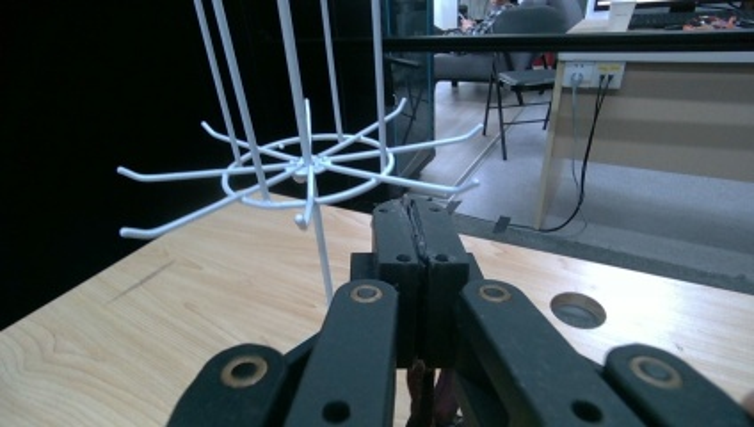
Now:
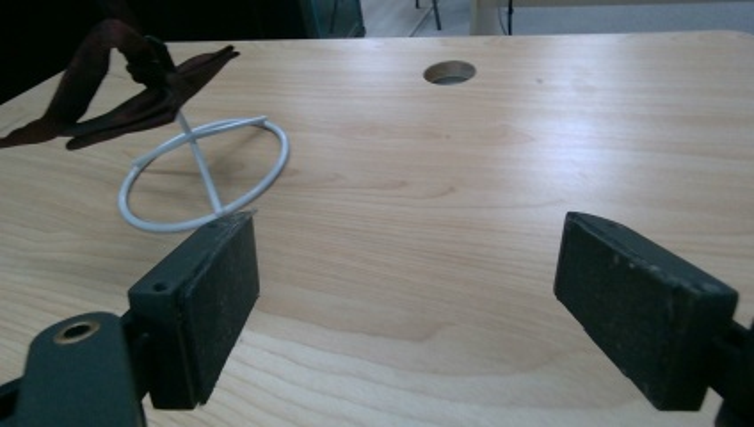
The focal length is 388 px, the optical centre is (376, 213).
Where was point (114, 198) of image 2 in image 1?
hidden
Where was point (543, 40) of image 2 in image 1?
[669, 286]
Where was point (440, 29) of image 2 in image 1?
[505, 159]
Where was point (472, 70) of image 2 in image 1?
[600, 313]
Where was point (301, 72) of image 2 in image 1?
hidden
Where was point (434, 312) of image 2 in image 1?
out of view
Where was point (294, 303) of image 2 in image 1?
out of view
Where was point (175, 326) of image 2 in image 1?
on the gripper
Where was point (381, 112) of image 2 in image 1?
hidden
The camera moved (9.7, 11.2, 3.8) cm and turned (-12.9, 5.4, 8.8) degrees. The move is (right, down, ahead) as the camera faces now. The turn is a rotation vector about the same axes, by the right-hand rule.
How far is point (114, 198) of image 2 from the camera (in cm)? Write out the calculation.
Same point in image 1: hidden, so can't triangulate
Depth by eye ≈ 30.2 cm
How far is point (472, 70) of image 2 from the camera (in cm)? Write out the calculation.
Same point in image 1: (600, 313)
Lens distortion: small
Without the rotation = (600, 313) rotated by (12.9, -5.4, -8.8) degrees = (555, 191)
Shift in y = 191 − 70 = 121 px
Pixels from centre = 191 − 213 = -22 px
Depth = (focal length × move down − pixels from centre × move ahead) ÷ shift = (388 × 11.2 − (-22) × 3.8) ÷ 121 = (4345.6 − (-83.6)) ÷ 121 = 4429.2 ÷ 121 = 36.6 cm
